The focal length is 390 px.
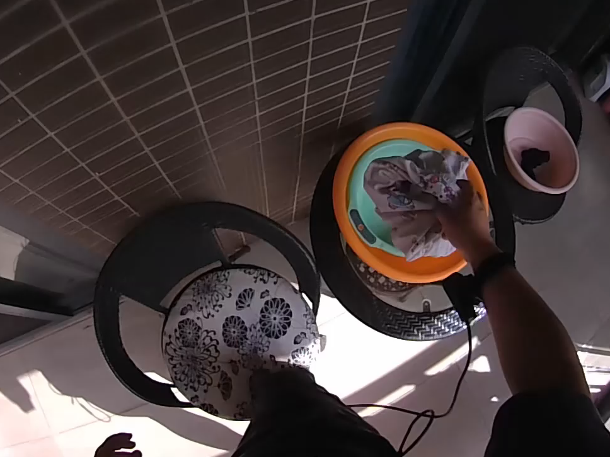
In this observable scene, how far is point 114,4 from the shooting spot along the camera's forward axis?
1.003 ft

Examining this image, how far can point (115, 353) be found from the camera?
787 mm

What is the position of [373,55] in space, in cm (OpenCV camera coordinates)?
(13.3, -31.6, 65.6)

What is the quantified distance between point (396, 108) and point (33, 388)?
5.657ft

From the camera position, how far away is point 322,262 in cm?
89.8

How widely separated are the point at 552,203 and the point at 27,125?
1541mm

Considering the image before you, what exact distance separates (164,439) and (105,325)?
0.702 meters

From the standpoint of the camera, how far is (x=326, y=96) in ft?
2.365

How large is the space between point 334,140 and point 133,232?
0.529 metres

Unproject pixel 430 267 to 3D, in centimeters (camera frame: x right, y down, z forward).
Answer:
(26.6, 8.4, 78.3)

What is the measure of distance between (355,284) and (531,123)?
2.706 ft

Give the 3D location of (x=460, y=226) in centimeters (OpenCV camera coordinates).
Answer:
(22.8, 0.0, 53.5)

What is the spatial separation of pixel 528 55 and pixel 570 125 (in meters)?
0.284

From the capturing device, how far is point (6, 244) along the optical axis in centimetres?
124.5

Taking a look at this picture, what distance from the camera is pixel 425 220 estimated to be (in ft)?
1.991

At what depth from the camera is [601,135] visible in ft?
5.408

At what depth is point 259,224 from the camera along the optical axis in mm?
851

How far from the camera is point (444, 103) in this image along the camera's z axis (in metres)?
1.067
